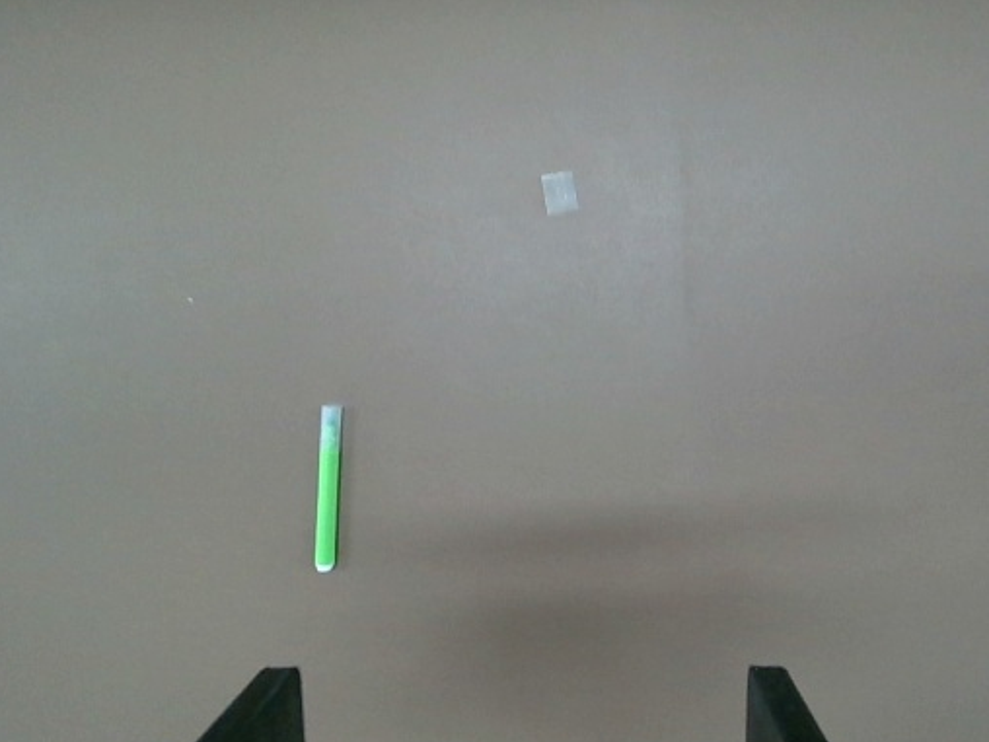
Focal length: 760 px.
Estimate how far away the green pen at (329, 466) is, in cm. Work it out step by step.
Real size ≈ 13.2 cm
Endpoints: (325, 571), (332, 406)
Apparent size = sqrt((332 - 325)^2 + (571 - 406)^2) = 165 px
Distance from the camera = focal length * real size / apparent size = 760 * 13.2 / 165 = 60.8 cm
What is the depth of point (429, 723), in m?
0.61
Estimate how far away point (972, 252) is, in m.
0.56
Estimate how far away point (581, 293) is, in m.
0.57
